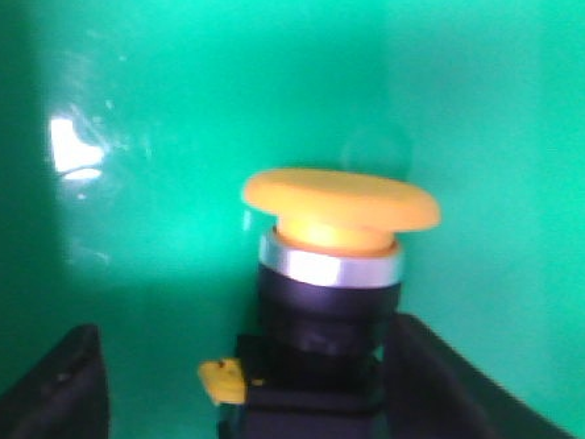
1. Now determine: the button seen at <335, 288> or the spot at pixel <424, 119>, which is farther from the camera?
The spot at pixel <424, 119>.
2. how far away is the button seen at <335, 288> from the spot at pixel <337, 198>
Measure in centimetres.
1.6 cm.
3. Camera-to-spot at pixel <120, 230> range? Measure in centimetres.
12.9 cm.
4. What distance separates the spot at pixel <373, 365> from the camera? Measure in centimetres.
12.6 cm.
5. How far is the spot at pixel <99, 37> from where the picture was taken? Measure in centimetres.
12.4 cm.
